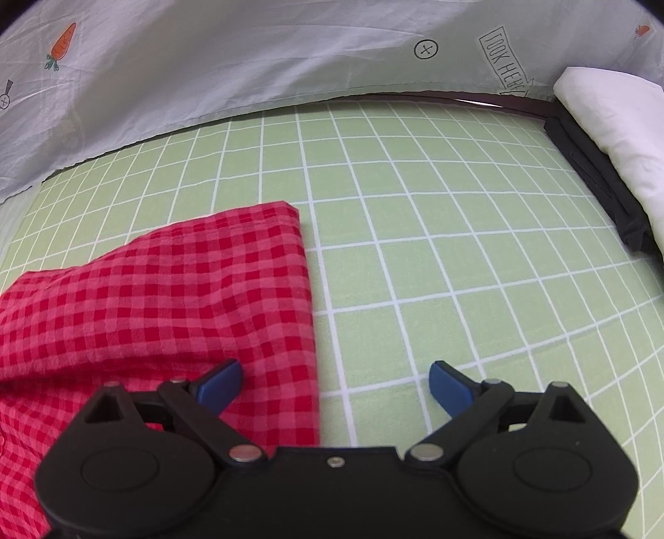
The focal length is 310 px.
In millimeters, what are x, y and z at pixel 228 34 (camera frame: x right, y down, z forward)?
(-117, -268, 228)

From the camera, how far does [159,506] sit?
0.036 meters

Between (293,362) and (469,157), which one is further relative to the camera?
(469,157)

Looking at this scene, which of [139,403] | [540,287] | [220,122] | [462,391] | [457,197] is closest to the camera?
[139,403]

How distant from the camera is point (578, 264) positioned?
7.84 inches

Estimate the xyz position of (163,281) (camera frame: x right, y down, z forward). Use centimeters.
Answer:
(-10.3, -0.3, 16.0)

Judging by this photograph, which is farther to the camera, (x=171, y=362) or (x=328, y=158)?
(x=328, y=158)

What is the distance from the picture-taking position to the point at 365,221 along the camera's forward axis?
8.39 inches

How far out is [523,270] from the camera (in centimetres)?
19.4

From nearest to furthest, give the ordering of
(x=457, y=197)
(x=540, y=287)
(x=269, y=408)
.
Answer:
1. (x=269, y=408)
2. (x=540, y=287)
3. (x=457, y=197)

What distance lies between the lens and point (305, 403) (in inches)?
5.21

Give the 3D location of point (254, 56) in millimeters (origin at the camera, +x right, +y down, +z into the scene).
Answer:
(-91, -249, 254)

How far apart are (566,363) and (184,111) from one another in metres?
0.433

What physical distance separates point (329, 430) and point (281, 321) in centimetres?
6.0

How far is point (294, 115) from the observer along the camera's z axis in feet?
1.006

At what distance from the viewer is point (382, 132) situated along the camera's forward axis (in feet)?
0.944

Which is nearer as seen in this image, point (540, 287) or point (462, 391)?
point (462, 391)

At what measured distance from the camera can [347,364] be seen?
156mm

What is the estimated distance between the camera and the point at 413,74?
274mm

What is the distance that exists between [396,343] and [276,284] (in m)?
0.073

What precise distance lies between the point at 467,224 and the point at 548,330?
9.9cm

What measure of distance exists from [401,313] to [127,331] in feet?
0.510

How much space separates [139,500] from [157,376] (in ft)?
0.397
